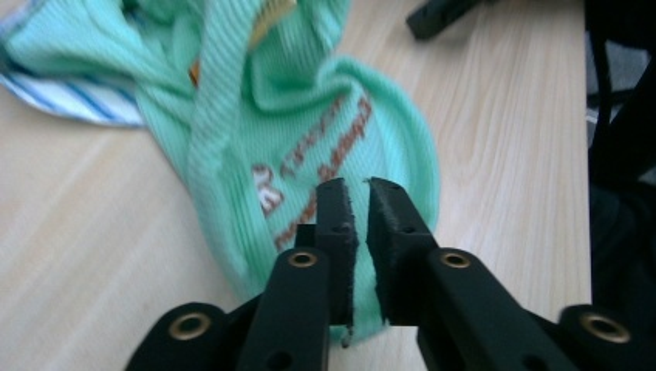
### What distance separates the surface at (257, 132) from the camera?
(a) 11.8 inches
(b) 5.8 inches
b

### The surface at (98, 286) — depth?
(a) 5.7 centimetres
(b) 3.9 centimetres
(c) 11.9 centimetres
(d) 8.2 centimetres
c

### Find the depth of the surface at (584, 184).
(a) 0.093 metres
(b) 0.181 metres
b

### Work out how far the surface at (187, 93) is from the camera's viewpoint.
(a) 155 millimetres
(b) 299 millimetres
a

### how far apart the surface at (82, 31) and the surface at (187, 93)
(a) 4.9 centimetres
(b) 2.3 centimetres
a

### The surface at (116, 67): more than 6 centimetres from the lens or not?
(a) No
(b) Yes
b

